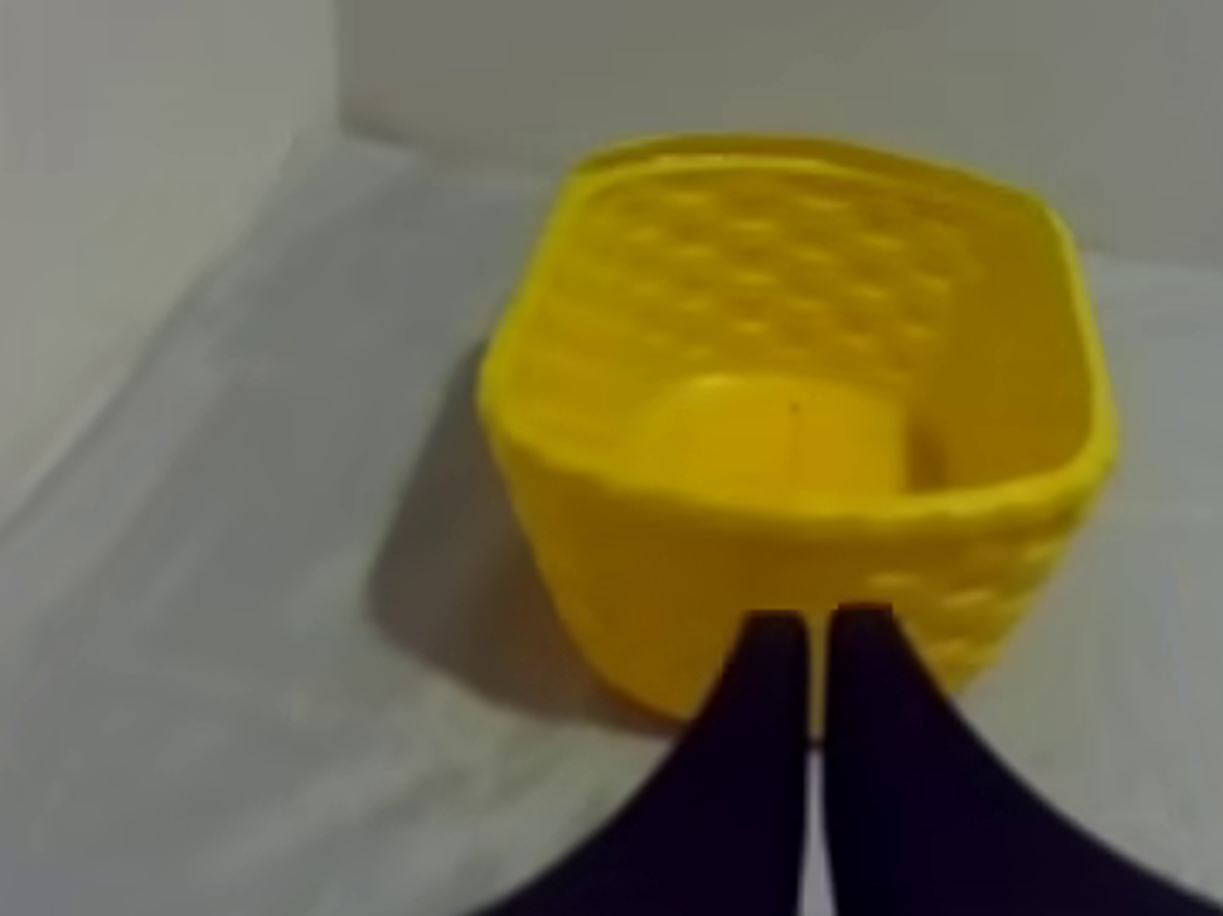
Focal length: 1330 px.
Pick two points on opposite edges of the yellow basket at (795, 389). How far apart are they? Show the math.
Actual size ~ 18.7 cm
Edge pixels: (496, 447), (1105, 377)
Apparent size = sqrt((1105 - 496)**2 + (447 - 377)**2) = 613 px
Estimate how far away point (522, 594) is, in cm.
46.8
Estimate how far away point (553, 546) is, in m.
0.379
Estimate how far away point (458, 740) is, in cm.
40.9
